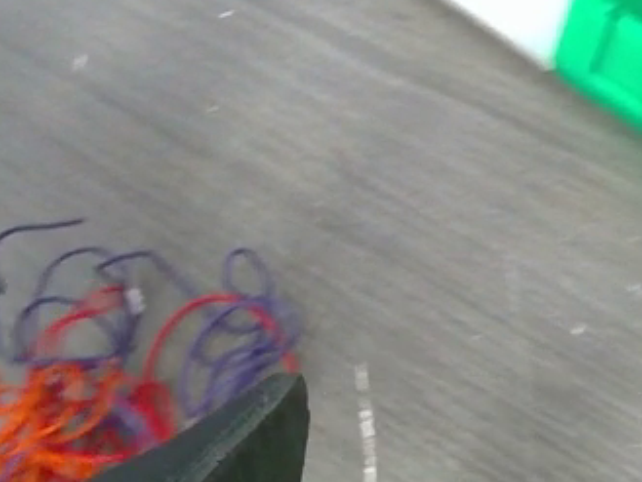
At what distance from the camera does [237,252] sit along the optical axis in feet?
1.061

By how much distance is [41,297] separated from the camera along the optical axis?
0.352m

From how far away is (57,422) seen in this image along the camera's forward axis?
312 millimetres

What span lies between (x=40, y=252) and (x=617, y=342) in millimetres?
230

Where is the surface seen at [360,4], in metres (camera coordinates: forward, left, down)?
(0.345, -0.017, -0.094)

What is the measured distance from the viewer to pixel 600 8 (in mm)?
243

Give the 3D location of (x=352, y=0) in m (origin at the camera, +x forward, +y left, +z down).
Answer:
(0.348, -0.014, -0.096)

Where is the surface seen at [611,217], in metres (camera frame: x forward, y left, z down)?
(0.268, -0.096, -0.008)

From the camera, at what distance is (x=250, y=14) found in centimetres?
36.6

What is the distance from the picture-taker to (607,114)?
0.928ft

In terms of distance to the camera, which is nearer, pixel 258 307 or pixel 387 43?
pixel 258 307

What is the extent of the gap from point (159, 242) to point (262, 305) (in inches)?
2.14

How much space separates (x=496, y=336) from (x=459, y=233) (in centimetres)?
4.0

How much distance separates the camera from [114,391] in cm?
32.0

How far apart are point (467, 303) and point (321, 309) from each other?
53 mm

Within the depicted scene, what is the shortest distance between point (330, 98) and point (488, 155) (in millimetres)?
70

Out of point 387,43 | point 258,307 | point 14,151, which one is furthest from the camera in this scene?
point 14,151

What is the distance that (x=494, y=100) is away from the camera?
11.95 inches

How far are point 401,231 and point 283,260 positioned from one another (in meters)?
0.045

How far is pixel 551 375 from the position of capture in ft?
0.840

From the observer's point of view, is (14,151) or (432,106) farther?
(14,151)

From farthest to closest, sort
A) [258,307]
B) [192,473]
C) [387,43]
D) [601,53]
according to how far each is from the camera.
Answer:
1. [387,43]
2. [258,307]
3. [601,53]
4. [192,473]

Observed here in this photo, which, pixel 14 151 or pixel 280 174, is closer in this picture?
pixel 280 174
